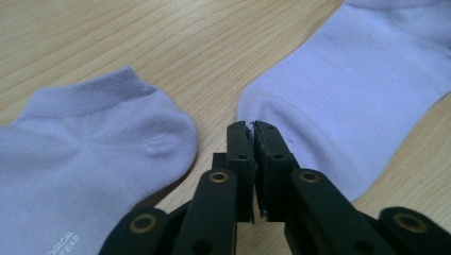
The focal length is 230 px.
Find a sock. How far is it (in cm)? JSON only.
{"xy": [345, 96], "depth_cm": 12.4}
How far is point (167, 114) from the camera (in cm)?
11.6
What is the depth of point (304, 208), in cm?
6.0
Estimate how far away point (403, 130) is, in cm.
12.6
